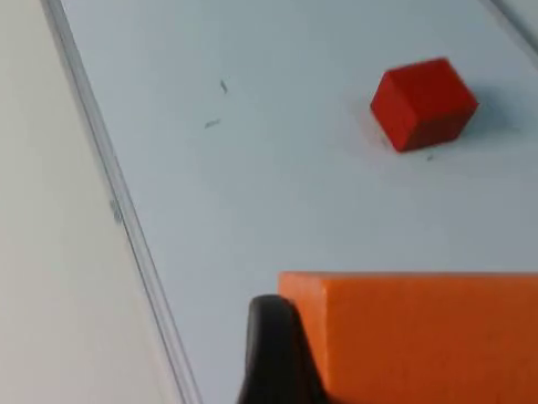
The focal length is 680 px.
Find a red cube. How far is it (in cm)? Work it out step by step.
Pixel: (424, 103)
Edges: (373, 116), (472, 93)
Size in the image = √((472 − 373)² + (116 − 93)²) = 102 px
Real size ≈ 7.6 cm
Distance from the camera = focal length × real size ÷ size in the image = 680 × 7.6 ÷ 102 = 50.7 cm
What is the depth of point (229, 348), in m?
0.44
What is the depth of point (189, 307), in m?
0.46
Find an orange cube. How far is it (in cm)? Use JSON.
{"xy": [428, 332], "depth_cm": 9.0}
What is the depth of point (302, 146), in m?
0.53
